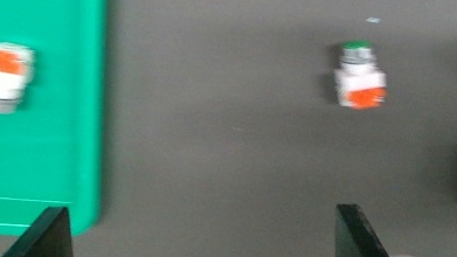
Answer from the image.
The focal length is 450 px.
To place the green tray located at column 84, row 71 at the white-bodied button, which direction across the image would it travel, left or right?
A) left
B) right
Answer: A) left
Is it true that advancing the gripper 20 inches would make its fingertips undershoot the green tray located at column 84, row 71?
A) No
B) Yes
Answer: A) No
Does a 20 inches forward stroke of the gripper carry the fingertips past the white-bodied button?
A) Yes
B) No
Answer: A) Yes
